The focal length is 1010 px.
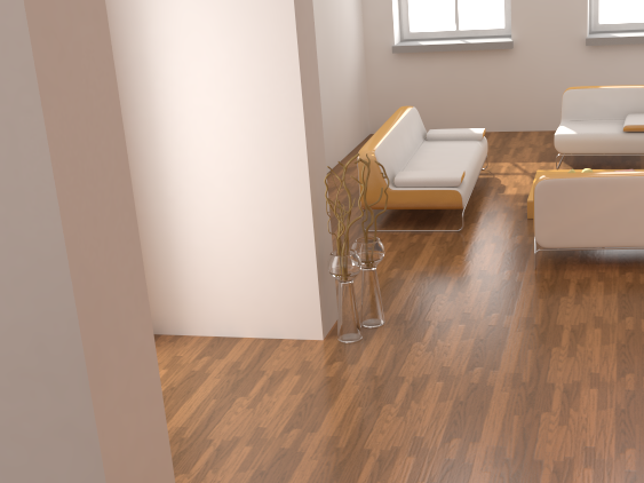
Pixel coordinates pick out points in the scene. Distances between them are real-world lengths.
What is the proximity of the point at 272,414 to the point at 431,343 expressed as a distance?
3.83 feet

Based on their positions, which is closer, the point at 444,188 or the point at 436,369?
the point at 436,369

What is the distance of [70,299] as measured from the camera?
131 inches

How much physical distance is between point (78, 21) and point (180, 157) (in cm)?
262

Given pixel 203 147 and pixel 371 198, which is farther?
pixel 371 198

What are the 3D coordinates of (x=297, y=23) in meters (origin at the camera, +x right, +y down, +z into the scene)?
(-0.13, -1.18, 5.56)

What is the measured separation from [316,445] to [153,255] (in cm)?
191

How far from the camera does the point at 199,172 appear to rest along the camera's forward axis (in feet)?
19.5

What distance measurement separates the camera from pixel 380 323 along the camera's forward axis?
6.20 metres

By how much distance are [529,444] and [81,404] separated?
2.19 m

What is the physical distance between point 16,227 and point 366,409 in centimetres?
240

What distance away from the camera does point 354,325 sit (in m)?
5.98

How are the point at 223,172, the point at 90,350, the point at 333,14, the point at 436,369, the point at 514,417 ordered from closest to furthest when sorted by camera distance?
the point at 90,350
the point at 514,417
the point at 436,369
the point at 223,172
the point at 333,14

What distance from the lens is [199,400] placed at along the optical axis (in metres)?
5.43

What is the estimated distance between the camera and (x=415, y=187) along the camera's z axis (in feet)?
26.1

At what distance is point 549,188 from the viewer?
22.0ft

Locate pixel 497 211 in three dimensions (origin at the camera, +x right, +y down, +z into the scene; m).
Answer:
(1.45, -0.25, 8.39)

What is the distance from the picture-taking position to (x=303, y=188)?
5.80 meters

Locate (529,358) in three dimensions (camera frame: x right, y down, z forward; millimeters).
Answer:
(1149, 650, 5576)

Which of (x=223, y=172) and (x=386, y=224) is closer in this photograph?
(x=223, y=172)

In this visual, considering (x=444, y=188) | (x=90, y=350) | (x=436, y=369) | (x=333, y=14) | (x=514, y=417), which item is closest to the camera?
(x=90, y=350)

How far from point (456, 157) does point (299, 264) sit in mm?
3204

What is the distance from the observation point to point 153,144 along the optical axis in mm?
5980
